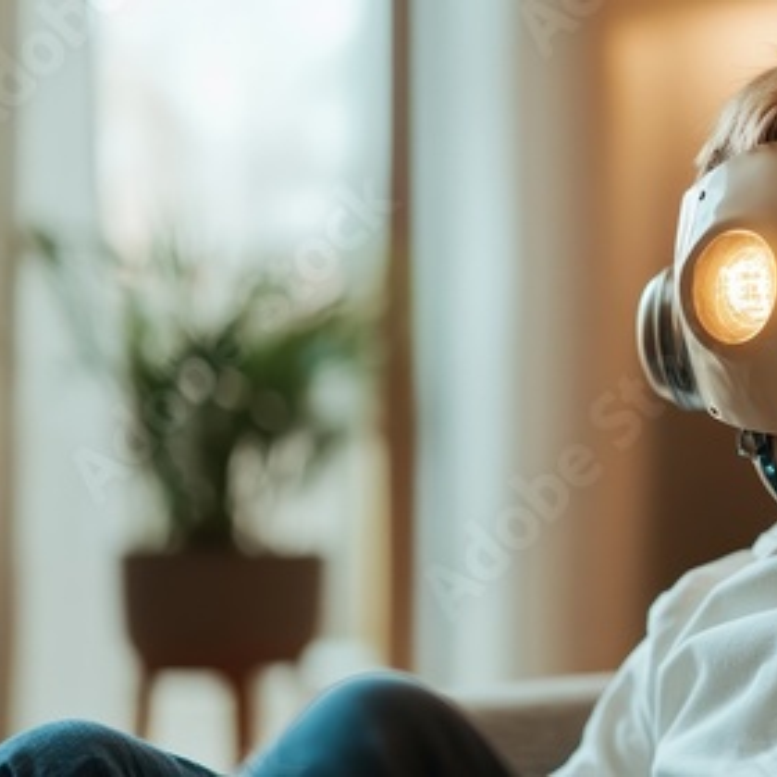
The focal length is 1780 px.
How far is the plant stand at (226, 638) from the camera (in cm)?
250.8
